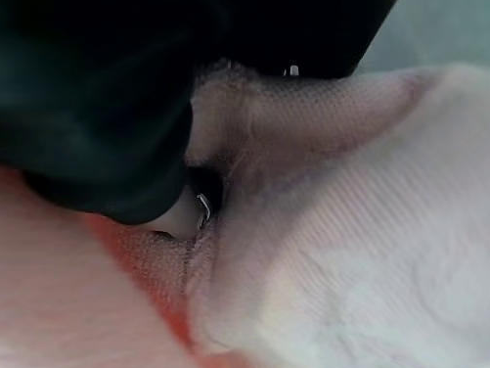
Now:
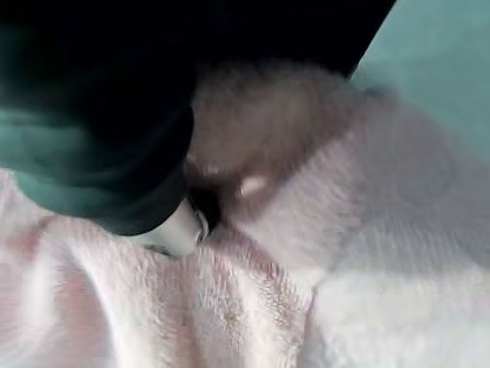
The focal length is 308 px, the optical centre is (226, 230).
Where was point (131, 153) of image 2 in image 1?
on the gripper
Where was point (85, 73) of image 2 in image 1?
on the gripper
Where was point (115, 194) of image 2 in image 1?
on the gripper
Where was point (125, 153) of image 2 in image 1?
on the gripper
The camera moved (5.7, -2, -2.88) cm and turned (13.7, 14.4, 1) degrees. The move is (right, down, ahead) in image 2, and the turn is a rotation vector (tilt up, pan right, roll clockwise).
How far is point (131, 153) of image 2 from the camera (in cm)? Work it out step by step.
In image 1: it moves with the camera, so can't triangulate
Estimated depth ~ 6.8 cm
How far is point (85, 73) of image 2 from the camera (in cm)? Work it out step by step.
In image 1: it moves with the camera, so can't triangulate
Estimated depth ~ 5.4 cm
